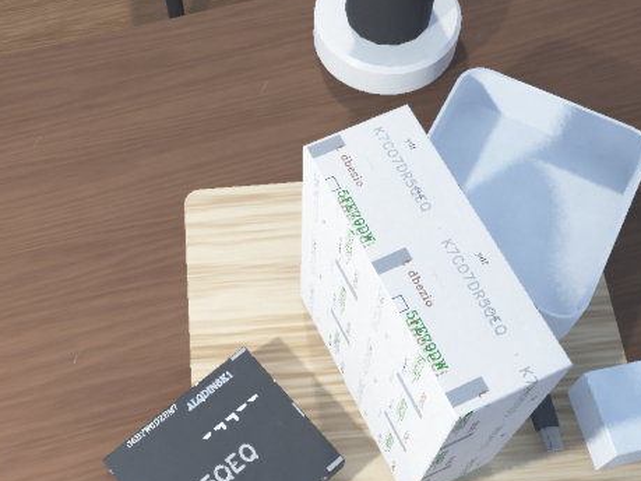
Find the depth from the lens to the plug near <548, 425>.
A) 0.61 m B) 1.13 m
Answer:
A
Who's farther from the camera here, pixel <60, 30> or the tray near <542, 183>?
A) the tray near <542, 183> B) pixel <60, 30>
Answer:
B
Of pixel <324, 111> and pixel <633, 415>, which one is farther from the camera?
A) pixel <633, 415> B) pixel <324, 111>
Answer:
B
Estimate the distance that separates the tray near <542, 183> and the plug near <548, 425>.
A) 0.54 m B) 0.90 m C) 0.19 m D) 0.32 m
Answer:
C
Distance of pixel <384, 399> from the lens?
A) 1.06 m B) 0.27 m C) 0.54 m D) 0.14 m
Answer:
C
